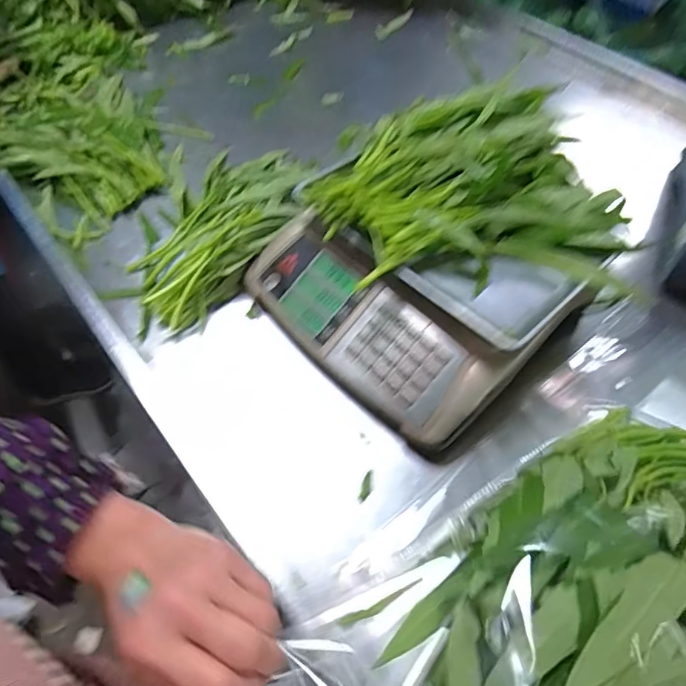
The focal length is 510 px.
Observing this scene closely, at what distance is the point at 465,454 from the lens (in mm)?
561

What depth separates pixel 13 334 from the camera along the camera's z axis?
147.0cm

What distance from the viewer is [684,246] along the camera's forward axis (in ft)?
2.191

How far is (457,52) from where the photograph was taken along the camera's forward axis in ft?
3.556

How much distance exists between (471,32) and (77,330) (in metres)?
1.269

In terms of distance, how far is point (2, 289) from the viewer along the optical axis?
1.423 metres

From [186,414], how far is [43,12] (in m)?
1.014

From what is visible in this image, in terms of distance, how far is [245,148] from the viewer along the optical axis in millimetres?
1036

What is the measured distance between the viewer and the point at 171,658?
0.257m

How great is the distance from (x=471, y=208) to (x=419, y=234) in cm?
8.0

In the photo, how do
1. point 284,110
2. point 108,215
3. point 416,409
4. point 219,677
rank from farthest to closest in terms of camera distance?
point 284,110 → point 108,215 → point 416,409 → point 219,677

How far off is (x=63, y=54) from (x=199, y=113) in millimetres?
272

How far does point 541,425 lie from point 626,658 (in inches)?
11.66

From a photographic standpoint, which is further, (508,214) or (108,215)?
(108,215)

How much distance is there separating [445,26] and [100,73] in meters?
0.725

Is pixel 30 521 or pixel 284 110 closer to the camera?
pixel 30 521

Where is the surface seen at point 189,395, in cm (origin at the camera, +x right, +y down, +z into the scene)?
(-18.5, 6.3, 61.6)

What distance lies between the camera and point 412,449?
1.846ft

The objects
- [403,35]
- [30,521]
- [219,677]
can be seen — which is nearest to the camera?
[219,677]

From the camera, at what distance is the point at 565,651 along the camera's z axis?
293 millimetres

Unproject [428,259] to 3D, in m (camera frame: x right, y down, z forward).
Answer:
(0.097, -0.096, 0.583)

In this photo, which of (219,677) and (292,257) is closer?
(219,677)

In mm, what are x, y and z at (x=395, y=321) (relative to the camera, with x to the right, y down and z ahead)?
(60, -24, 577)
